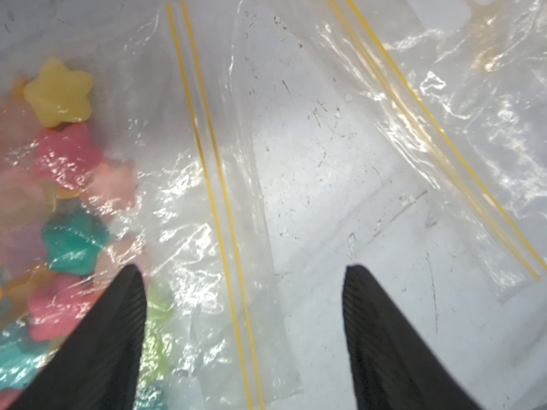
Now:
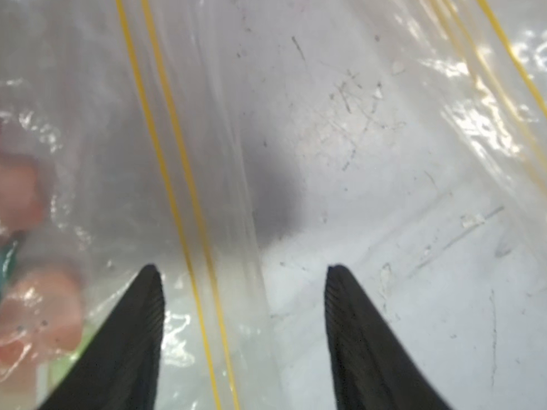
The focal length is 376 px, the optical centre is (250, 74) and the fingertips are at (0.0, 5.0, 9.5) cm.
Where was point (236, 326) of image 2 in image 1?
[252, 282]
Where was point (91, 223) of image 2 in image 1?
[161, 206]
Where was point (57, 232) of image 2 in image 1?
[139, 212]
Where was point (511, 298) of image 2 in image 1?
[441, 259]
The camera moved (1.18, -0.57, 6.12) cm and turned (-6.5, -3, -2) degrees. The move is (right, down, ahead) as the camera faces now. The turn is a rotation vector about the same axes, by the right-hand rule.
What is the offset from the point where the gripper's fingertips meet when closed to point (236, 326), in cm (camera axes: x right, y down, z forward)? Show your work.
In image 1: (252, 282)
Lens distortion: small
Without the rotation = (252, 282) rotated by (6.5, 3, 2) degrees = (265, 230)
Parallax in y = 230 - 326 = -96 px
Pixels from centre = 230 - 74 = 156 px
Depth = (focal length * move down - pixels from centre * move ahead) / parallax = (376 * (-0.57) - 156 * 6.12) / (-96) = (-214.32 - 954.72) / (-96) = -1169.04 / (-96) = 12.2 cm
Right of the camera ≈ -0.4 cm
Down from the camera ≈ 7.6 cm
Offset = (right, down, depth) - fingertips = (-0.4, 7.6, 12.2) - (0.0, 5.0, 9.5) = (-0.4, 2.6, 2.7) cm
Between the fingers? no
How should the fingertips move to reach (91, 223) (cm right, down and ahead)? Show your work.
In image 1: (161, 206)
Lens distortion: small
Without the rotation = (161, 206) rotated by (6.5, 3, 2) degrees = (180, 156)
Parallax in x = 180 - 91 = 89 px
Pixels from centre = 180 - 250 = -70 px
Depth = (focal length * move right - pixels from centre * move ahead) / parallax = (376 * 1.18 - (-70) * 6.12) / 89 = (443.68 - (-428.4)) / 89 = 872.08 / 89 = 9.8 cm
Right of the camera ≈ -4.1 cm
Down from the camera ≈ 3.6 cm
Offset = (right, down, depth) - fingertips = (-4.1, 3.6, 9.8) - (0.0, 5.0, 9.5) = (-4.1, -1.4, 0.3) cm
Between the fingers? maybe
